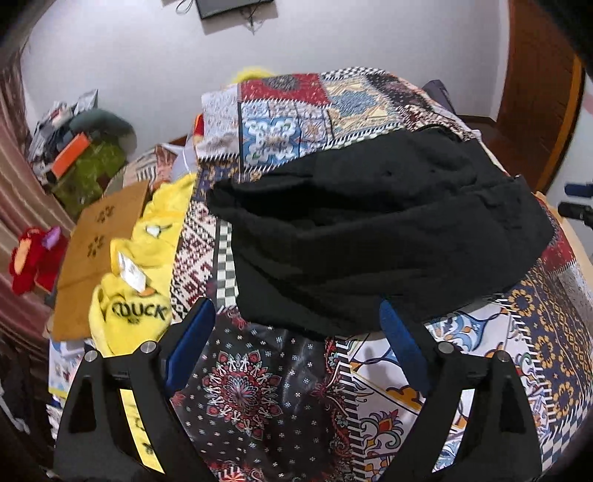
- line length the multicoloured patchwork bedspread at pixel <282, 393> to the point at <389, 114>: 22.7 inches
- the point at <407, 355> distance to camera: 3.0 inches
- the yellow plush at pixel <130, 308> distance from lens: 9.3 inches
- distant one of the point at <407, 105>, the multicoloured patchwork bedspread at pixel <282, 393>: the point at <407, 105>
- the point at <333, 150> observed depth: 12.9 inches
